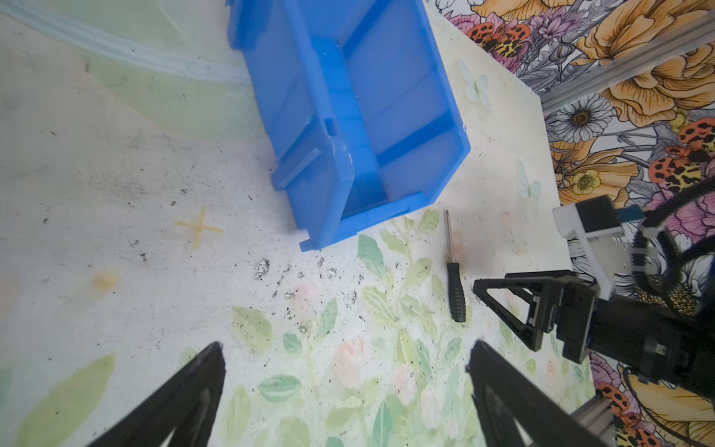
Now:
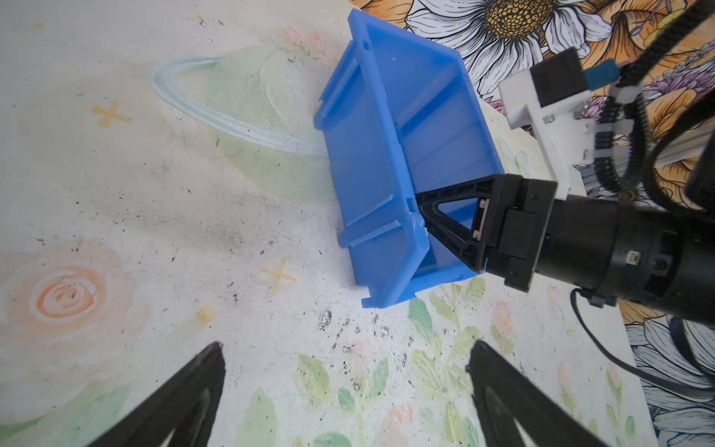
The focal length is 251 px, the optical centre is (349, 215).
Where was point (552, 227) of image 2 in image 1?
moved
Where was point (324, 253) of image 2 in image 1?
[254, 198]
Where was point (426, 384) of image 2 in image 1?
[378, 317]
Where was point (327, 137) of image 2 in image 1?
[248, 59]
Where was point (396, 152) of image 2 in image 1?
[309, 60]
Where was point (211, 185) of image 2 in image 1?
[88, 125]
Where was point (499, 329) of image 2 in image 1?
[451, 257]
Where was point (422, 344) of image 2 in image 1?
[372, 280]
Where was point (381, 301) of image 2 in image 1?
[316, 241]
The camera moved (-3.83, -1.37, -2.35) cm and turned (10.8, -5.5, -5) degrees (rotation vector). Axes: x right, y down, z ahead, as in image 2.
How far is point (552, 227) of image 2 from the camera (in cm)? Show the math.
In image 1: it moved, so can't triangulate
Estimated depth ≈ 16.5 cm
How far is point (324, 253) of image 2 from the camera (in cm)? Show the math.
In image 1: (254, 198)
Lens distortion: small
With the camera's turn undone = (254, 198) rotated by (-10.8, 5.5, 5) degrees = (280, 238)
Parallax in x = 280 - 324 = -44 px
Pixels from centre = 280 - 349 = -69 px
Depth = (focal length × move right - pixels from centre × move ahead) / parallax = (251 × (-3.83) - (-69) × (-2.35)) / (-44) = (-961.33 - 162.15) / (-44) = -1123.48 / (-44) = 25.5 cm
